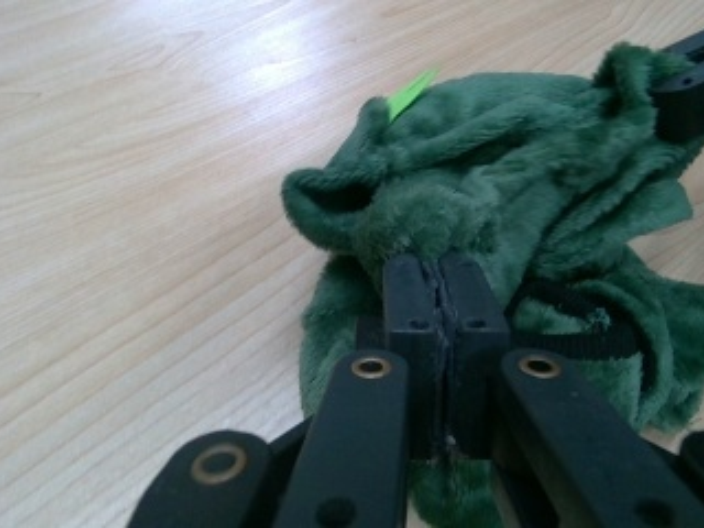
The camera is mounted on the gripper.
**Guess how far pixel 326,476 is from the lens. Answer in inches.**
Approximately 2.1 in.

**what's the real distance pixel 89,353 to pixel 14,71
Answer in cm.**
Around 18.9 cm.

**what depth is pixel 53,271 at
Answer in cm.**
Somewhere near 21.0 cm.

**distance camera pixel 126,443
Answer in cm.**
It's 17.4 cm away.

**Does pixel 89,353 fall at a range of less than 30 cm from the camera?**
yep

